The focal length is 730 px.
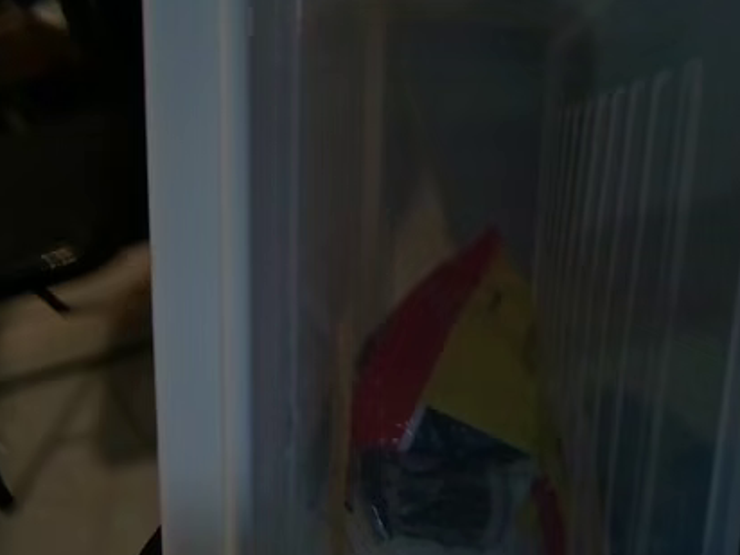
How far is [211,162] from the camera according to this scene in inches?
2.52

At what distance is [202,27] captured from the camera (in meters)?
0.063

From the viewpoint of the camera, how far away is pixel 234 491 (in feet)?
0.211

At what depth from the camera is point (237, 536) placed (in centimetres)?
6.4

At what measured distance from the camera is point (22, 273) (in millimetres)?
895

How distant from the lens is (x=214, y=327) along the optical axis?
0.064m

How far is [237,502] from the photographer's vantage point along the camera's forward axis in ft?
0.211
